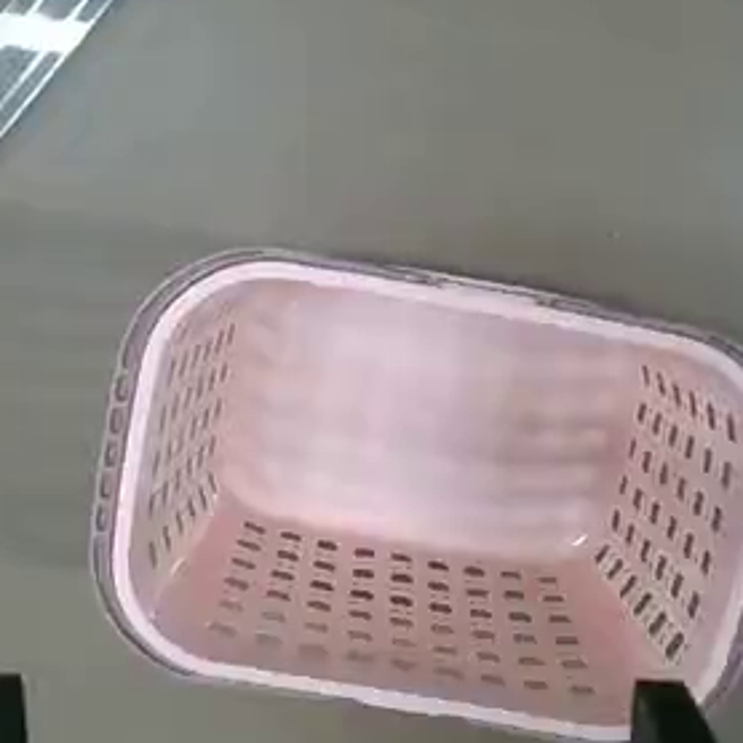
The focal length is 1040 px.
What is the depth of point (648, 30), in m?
0.587
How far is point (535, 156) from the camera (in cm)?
59.9
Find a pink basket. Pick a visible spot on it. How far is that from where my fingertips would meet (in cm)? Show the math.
Where the fingertips would meet: pixel (334, 696), depth ≈ 15.6 cm
Pink basket: pixel (399, 490), depth ≈ 62.7 cm
Ahead = object depth - fingertip depth = 62.7 - 15.6 = 47.1 cm
Right of the fingertips ≈ 1.4 cm
Down from the fingertips ≈ 2.8 cm
Straight-line distance = sqrt(ahead^2 + right^2 + down^2) = sqrt(47.1^2 + 1.4^2 + 2.8^2) = 47.2 cm
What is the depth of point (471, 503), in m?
0.629
